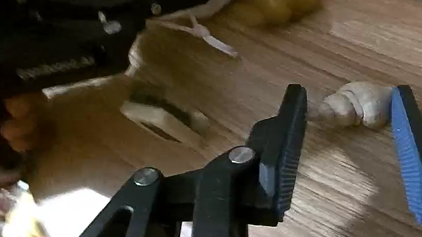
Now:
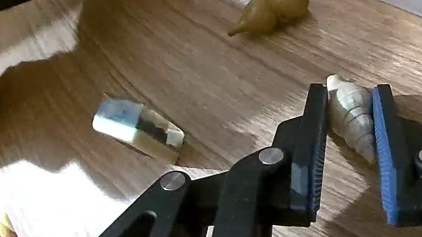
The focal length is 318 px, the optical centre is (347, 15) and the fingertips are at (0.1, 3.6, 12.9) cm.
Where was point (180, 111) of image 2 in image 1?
[203, 99]
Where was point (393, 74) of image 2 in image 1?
[398, 53]
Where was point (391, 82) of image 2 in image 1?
[396, 61]
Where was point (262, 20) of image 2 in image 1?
[277, 13]
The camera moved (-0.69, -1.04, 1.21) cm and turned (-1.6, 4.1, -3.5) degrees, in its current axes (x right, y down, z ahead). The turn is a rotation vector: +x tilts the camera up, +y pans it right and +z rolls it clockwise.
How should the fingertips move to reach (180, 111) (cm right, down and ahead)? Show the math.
Match in image 1: (203, 99)
Lens distortion: too large to triangulate
Depth ~ 12.6 cm
Right of the camera ~ -7.6 cm
Down from the camera ~ 4.4 cm
From the fingertips = (right, down, depth) - fingertips = (-7.6, 4.4, 12.6) - (0.1, 3.6, 12.9) = (-7.7, 0.8, -0.3) cm
Between the fingers? no
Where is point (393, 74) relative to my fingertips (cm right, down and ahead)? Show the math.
Match in image 1: (398, 53)
Lens distortion: small
Corrected for the turn = (398, 53) rotated by (1.6, -4.1, 3.5) degrees = (373, 46)
Disparity in y = 46 - 74 = -28 px
Pixels from centre = 46 - 15 = 31 px
Depth = (focal length * move down - pixels from centre * move ahead) / disparity = (318 * (-1.04) - 31 * 1.21) / (-28) = (-330.72 - 37.51) / (-28) = -368.23 / (-28) = 13.2 cm
Right of the camera = (x - centre x) * depth / focal length = (393 - 347) * 13.2 / 318 = 1.9 cm
Down from the camera = (y - centre y) * depth / focal length = (74 - 15) * 13.2 / 318 = 2.4 cm
From the fingertips = (right, down, depth) - fingertips = (1.9, 2.4, 13.2) - (0.1, 3.6, 12.9) = (1.8, -1.2, 0.3) cm
Between the fingers? maybe
